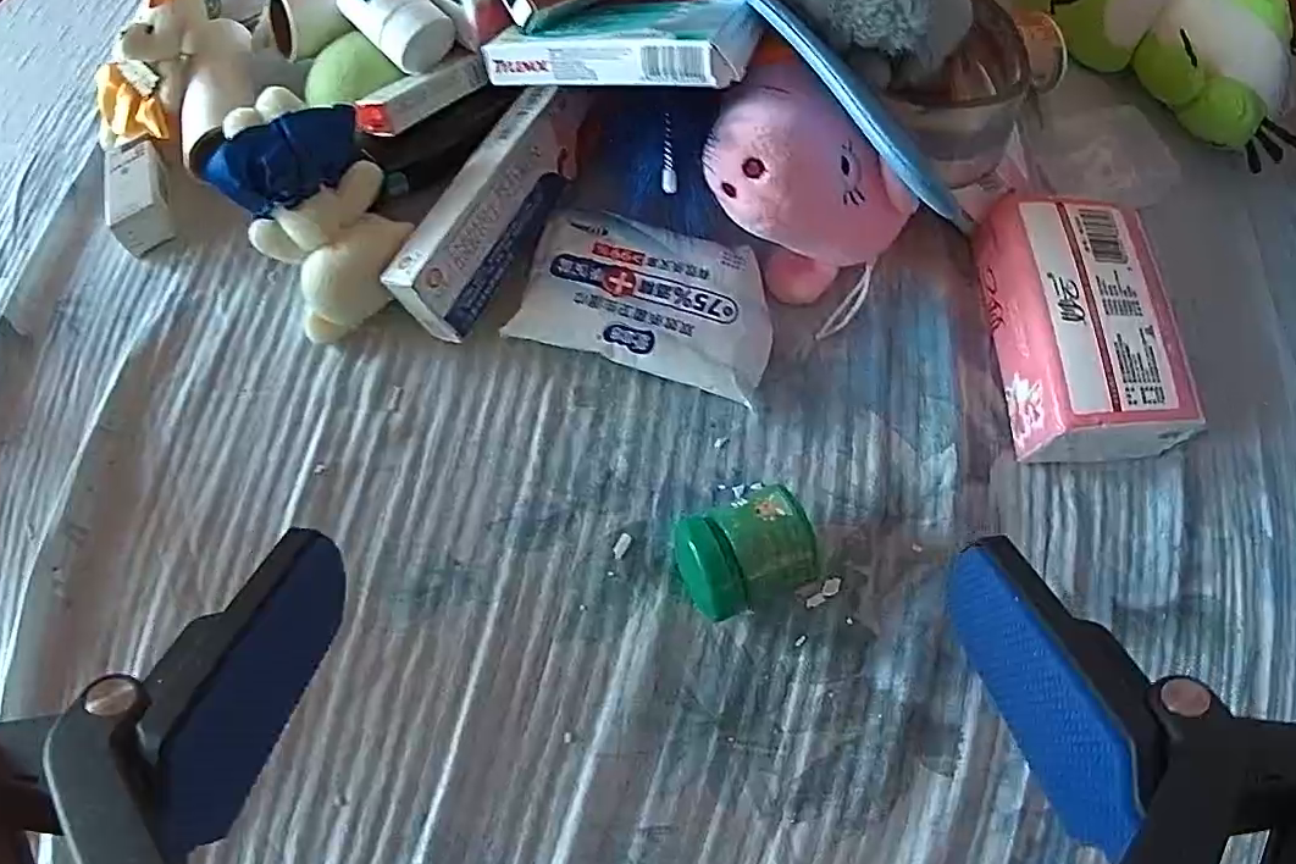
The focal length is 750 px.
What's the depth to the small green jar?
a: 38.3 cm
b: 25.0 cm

b

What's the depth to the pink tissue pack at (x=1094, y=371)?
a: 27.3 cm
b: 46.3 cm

a

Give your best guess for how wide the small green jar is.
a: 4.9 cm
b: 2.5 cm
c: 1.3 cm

a

